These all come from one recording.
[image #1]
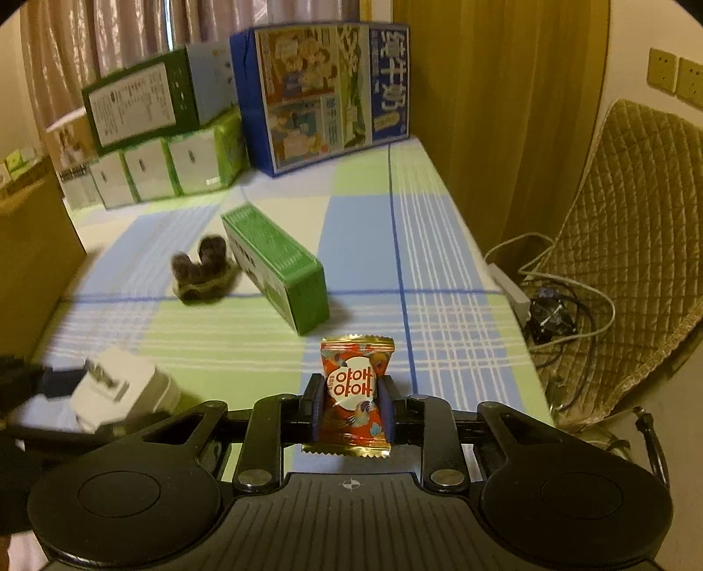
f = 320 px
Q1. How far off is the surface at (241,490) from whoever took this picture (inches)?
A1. approx. 2.1 in

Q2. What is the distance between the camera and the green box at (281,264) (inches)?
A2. approx. 8.7 in

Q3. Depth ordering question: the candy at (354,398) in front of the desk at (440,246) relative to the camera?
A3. yep

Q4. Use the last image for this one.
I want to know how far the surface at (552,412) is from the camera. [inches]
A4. approx. 14.7 in

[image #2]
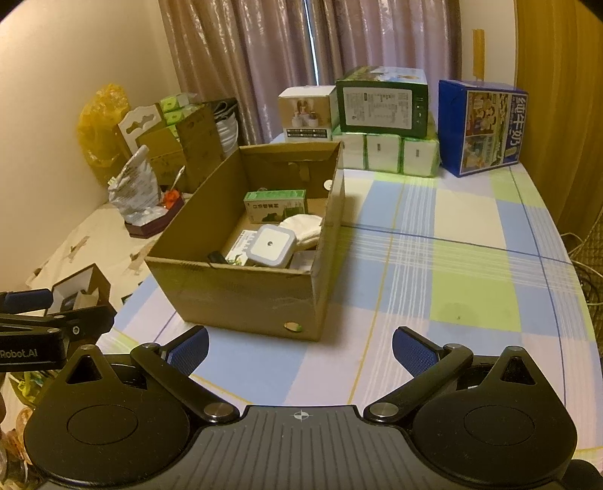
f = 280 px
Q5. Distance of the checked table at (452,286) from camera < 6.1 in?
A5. nope

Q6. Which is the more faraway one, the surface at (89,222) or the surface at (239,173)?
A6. the surface at (89,222)

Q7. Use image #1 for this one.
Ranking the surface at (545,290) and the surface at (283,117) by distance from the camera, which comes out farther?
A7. the surface at (545,290)

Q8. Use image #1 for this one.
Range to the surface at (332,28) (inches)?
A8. approx. 13.6 in

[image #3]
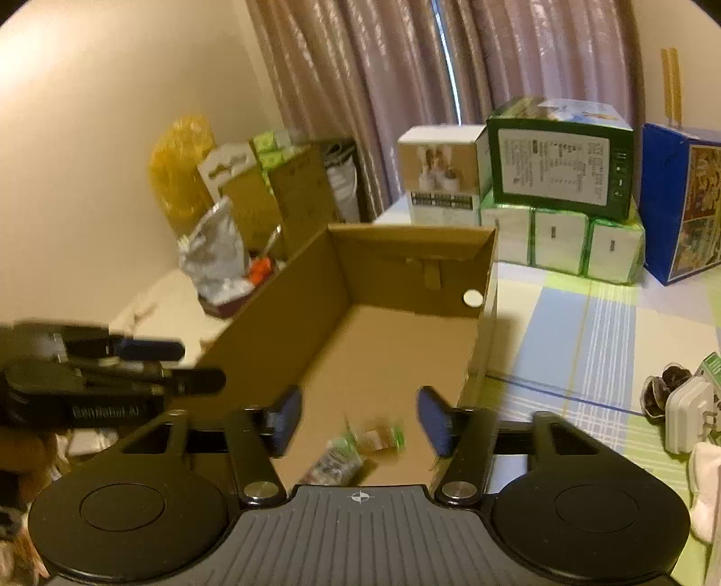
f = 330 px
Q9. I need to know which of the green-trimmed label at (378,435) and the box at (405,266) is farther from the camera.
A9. the box

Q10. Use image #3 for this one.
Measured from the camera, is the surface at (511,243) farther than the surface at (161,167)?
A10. nope

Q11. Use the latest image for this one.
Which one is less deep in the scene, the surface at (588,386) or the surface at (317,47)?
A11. the surface at (588,386)

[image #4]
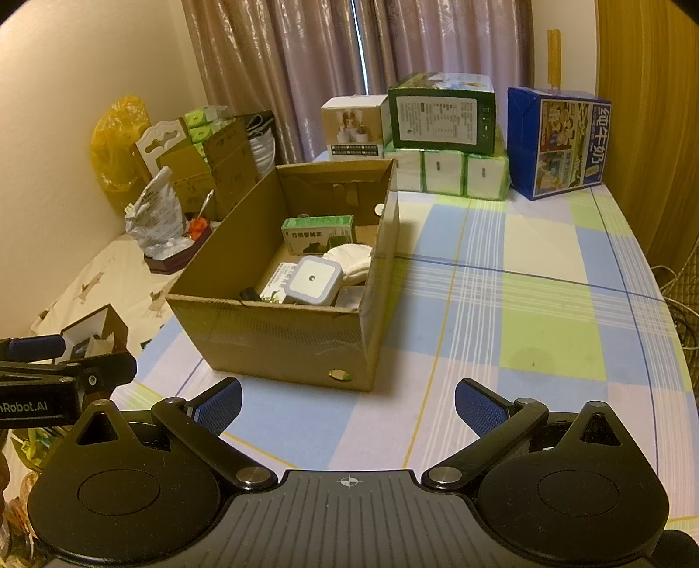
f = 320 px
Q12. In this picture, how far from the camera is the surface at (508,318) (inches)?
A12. approx. 15.6 in

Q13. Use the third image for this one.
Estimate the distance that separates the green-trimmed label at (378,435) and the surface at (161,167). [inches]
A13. approx. 59.8 in

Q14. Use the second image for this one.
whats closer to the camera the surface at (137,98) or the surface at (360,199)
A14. the surface at (360,199)

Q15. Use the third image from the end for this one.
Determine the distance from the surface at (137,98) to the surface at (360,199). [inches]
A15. approx. 72.9 in

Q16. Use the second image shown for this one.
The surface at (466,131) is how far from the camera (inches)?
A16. approx. 20.0 in

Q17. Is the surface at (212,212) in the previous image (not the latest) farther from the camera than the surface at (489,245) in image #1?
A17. yep

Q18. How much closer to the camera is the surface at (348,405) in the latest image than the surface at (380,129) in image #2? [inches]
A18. 9.0 in

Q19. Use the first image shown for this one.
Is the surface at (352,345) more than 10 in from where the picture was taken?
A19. nope

